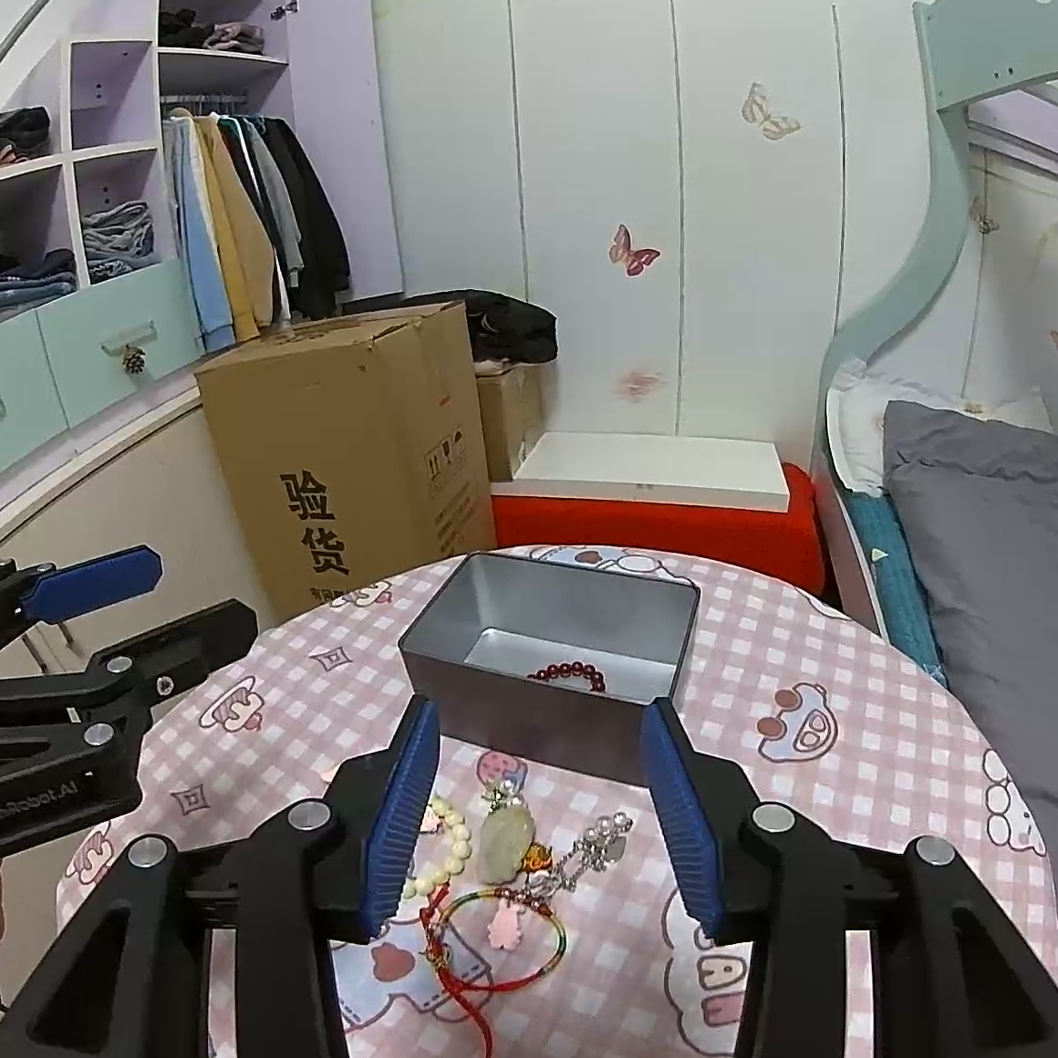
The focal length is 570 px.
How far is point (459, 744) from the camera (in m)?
0.310
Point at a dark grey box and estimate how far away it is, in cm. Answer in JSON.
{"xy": [501, 620], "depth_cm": 37.6}
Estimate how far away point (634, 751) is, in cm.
25.9
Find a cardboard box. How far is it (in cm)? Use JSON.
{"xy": [511, 398], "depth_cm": 121.2}
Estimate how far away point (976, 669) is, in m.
0.563
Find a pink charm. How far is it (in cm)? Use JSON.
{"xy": [505, 933], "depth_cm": 21.2}
